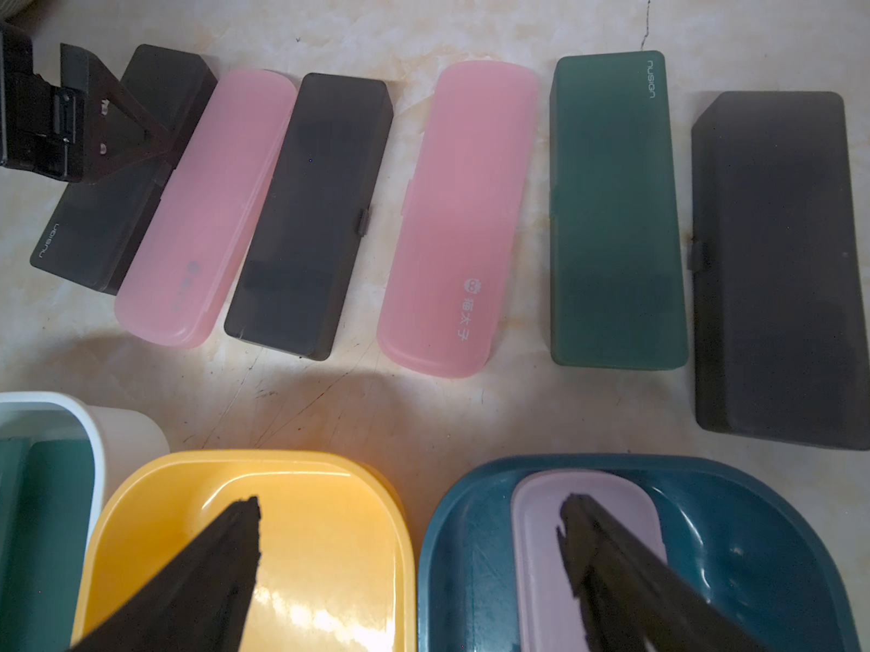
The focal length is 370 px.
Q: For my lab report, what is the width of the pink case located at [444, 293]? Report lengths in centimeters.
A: Around 7.9 centimeters, I'd say.
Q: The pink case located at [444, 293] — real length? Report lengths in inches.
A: Approximately 8.9 inches.
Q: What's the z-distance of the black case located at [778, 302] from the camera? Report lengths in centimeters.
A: The black case located at [778, 302] sits about 20.6 centimeters away.
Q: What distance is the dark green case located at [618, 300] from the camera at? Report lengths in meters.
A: The camera is 0.221 meters from the dark green case located at [618, 300].
